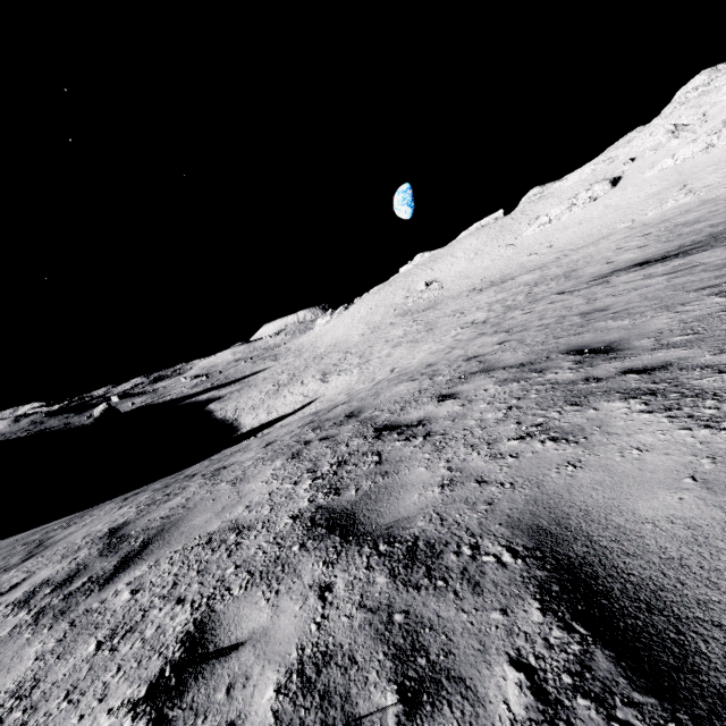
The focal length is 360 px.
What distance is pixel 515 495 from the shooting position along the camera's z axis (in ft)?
7.29

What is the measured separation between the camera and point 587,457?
2314 millimetres

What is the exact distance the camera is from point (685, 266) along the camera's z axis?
9523 mm

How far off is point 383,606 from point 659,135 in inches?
2797

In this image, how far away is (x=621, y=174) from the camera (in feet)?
162

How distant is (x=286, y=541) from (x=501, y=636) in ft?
5.72

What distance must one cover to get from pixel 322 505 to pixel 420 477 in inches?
34.4

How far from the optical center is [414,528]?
2256 mm

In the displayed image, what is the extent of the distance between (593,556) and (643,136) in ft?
241

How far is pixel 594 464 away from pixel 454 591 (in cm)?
122

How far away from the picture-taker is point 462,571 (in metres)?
1.76

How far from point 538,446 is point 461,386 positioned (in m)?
2.86

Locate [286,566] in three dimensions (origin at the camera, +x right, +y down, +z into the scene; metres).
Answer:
(-0.50, 1.32, 2.35)

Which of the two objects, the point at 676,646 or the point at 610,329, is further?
the point at 610,329

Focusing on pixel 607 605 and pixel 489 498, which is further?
pixel 489 498

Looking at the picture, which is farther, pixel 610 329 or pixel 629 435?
pixel 610 329

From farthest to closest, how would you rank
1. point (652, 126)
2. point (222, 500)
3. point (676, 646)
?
1. point (652, 126)
2. point (222, 500)
3. point (676, 646)

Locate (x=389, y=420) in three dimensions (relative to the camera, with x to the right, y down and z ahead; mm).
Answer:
(387, 832, 5270)

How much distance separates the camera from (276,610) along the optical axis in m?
1.95

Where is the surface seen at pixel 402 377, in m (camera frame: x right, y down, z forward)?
(1.12, 0.41, 10.43)

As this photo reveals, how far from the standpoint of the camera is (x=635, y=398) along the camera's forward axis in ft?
9.34

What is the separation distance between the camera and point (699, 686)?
1021 millimetres

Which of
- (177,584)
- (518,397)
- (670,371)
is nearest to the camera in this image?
(177,584)
